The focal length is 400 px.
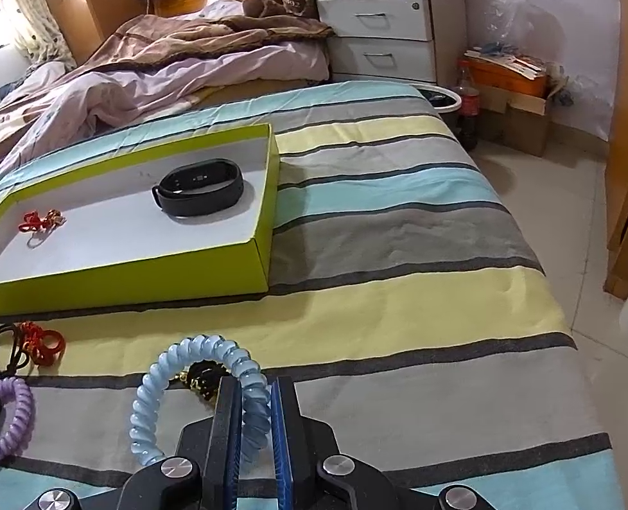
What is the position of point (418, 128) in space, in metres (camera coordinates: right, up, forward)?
(0.094, 0.111, 0.327)

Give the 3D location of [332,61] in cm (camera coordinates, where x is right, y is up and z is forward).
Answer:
(8.6, 67.5, 126.7)

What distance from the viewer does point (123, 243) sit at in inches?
9.99

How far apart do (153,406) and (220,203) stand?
0.17m

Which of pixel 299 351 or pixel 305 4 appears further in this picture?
pixel 305 4

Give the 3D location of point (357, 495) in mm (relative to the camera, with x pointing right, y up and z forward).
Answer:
(9, -44, 63)

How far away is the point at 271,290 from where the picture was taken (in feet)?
0.67

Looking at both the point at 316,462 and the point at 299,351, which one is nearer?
the point at 316,462

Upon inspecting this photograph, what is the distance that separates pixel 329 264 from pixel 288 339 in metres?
0.05

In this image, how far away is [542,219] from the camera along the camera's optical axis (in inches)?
39.66

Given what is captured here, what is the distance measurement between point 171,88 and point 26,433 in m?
0.98

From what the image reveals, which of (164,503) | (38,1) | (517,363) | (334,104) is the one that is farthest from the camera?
(38,1)

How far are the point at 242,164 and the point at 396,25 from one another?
1.03m

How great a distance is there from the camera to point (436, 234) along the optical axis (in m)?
0.22

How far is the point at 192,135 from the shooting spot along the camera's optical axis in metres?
0.40

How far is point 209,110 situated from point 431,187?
0.30 meters

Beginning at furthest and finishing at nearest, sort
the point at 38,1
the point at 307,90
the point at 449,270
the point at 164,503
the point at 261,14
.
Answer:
the point at 38,1 > the point at 261,14 > the point at 307,90 > the point at 449,270 > the point at 164,503

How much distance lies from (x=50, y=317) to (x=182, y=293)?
9.9 cm

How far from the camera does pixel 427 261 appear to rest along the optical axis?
0.668 feet

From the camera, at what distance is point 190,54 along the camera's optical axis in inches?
40.55

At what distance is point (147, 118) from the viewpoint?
2.910 feet

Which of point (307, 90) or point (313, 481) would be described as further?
point (307, 90)

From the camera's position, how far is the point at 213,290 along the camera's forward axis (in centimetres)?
20.0
